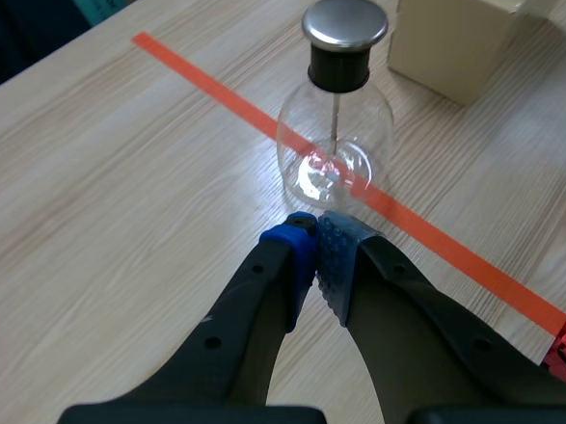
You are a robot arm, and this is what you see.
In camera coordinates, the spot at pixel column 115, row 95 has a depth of 16 inches.
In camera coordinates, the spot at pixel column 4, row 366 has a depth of 12 inches.
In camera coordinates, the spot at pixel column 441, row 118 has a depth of 15 inches.
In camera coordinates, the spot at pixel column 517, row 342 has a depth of 11 inches.
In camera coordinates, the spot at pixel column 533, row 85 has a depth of 15 inches.
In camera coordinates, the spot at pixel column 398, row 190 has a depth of 13 inches.
